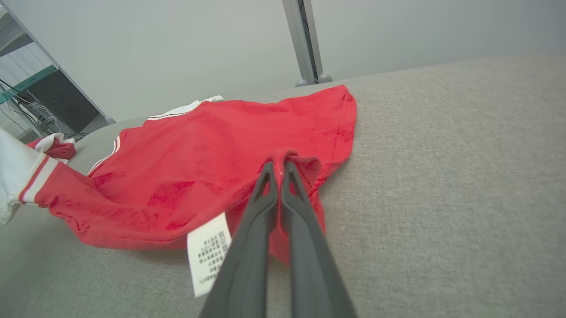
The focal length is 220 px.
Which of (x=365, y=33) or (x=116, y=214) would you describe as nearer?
(x=116, y=214)

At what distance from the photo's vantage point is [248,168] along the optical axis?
0.753 ft

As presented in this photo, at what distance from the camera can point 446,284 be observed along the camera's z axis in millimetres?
122

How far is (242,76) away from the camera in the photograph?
0.689 m

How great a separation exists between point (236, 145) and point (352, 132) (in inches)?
5.37

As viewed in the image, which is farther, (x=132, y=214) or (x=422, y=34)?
(x=422, y=34)

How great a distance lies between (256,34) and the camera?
1.928ft

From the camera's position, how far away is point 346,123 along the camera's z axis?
0.234 meters

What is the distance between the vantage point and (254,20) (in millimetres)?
563

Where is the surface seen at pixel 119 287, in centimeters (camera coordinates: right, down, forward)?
(-14.5, 11.8, 18.6)

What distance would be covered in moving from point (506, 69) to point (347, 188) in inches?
10.60

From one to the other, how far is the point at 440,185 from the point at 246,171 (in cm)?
17.2

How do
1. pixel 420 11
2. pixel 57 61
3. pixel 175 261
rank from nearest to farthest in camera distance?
pixel 175 261 → pixel 420 11 → pixel 57 61

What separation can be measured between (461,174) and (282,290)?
0.533 feet

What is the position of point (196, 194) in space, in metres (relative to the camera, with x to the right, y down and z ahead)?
(-0.082, 0.037, 0.210)

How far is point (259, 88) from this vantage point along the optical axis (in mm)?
702

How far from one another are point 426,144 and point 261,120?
193 millimetres

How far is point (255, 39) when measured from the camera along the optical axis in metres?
0.598

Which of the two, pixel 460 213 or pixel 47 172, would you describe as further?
pixel 47 172

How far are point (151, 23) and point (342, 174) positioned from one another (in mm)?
749

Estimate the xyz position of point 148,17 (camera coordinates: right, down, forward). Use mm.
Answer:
(-391, -414, 620)

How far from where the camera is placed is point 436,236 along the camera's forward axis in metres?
0.140

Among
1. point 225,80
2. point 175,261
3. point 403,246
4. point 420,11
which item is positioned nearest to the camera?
point 403,246
